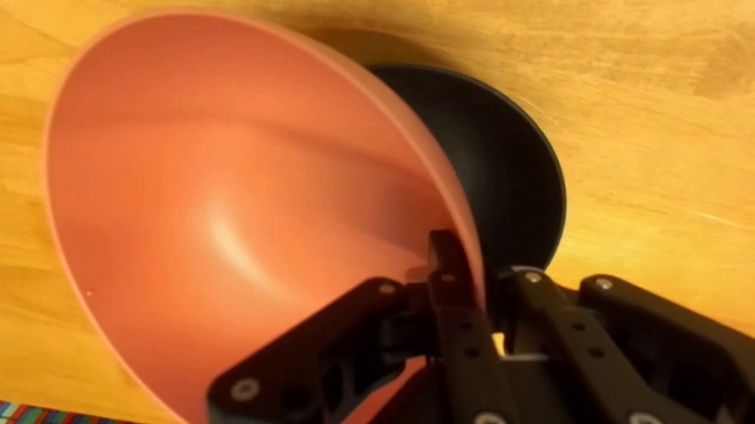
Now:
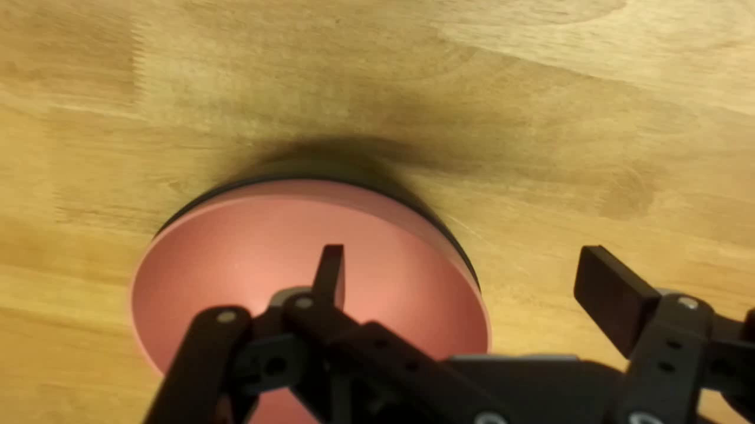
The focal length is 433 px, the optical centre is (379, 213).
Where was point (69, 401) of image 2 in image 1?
hidden
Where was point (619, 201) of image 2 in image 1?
[718, 76]
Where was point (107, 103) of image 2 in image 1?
out of view
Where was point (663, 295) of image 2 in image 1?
on the gripper
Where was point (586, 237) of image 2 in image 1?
[676, 121]
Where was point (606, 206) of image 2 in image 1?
[702, 82]
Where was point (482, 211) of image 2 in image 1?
[560, 92]
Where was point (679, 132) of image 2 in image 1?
out of view
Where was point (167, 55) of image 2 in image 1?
out of view
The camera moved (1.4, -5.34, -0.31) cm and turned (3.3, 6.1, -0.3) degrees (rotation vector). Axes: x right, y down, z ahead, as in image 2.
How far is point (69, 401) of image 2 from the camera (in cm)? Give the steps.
Same point in image 1: hidden, so can't triangulate
Estimated depth ~ 34.4 cm
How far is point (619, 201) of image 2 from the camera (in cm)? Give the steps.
Same point in image 1: (718, 76)
Lens distortion: small
With the camera's turn undone = (718, 76) rotated by (-3.3, -6.1, 0.3) degrees = (645, 113)
Disparity in y = 113 - 201 = -88 px
Pixels from centre = 113 - 213 = -100 px
Depth = (focal length * move down - pixels from centre * move ahead) / disparity = (433 * (-5.34) - (-100) * (-0.31)) / (-88) = (-2312.22 - 31) / (-88) = -2343.22 / (-88) = 26.6 cm
